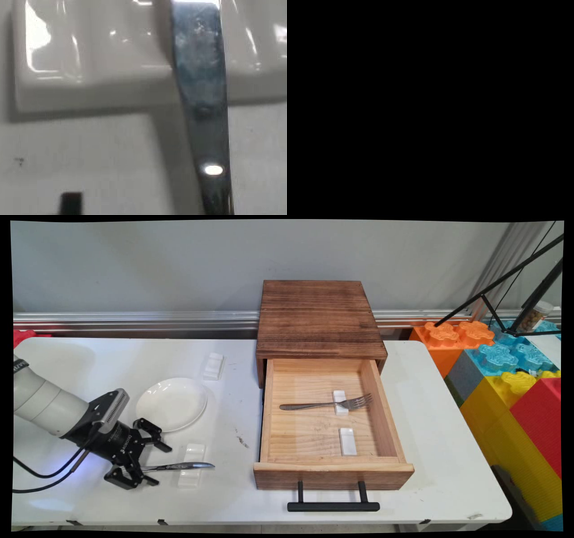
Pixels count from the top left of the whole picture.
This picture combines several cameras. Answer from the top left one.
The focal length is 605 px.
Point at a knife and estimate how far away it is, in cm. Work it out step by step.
Pixel: (207, 105)
Endpoints: (181, 96), (226, 92)
Apparent size = √((226 − 181)² + (96 − 92)²) = 45 px
Physical size ≈ 1.5 cm
Depth = focal length × physical size ÷ apparent size = 605 × 1.5 ÷ 45 = 20.2 cm
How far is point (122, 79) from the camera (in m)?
0.206
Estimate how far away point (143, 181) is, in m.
0.214
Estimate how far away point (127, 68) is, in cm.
20.6
